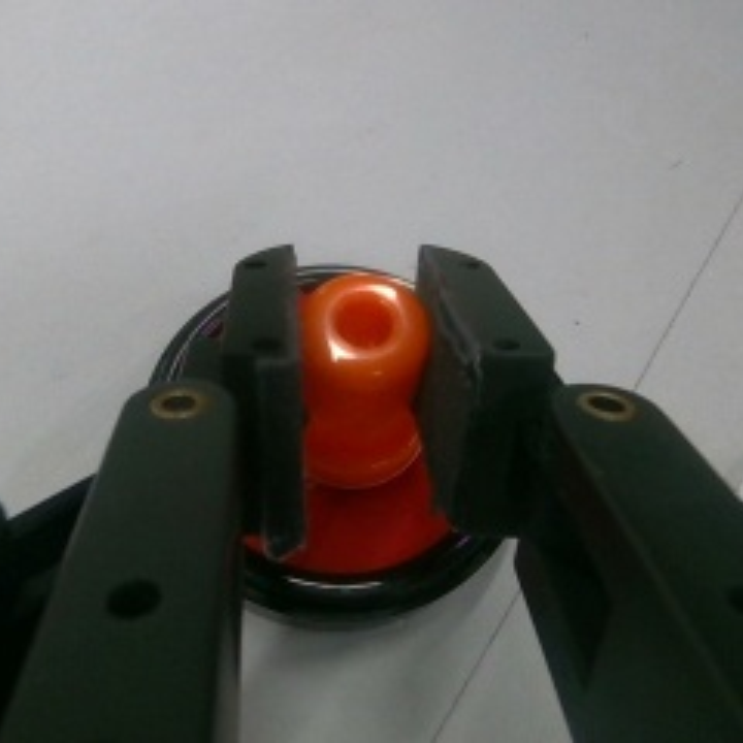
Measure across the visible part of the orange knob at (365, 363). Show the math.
True span ≈ 3.1 cm
Edge pixels: (365, 277), (365, 484)
Span in pixels = 484 − 277 = 207 px
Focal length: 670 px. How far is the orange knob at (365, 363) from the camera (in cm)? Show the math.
Depth = focal length × true span / span in pixels = 670 × 3.1 / 207 = 10.0 cm
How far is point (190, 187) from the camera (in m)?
0.161
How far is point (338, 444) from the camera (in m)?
0.100
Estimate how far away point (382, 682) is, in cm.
10.8
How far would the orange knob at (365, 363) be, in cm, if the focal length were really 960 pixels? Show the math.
Depth = focal length × true span / span in pixels = 960 × 3.1 / 207 = 14.4 cm
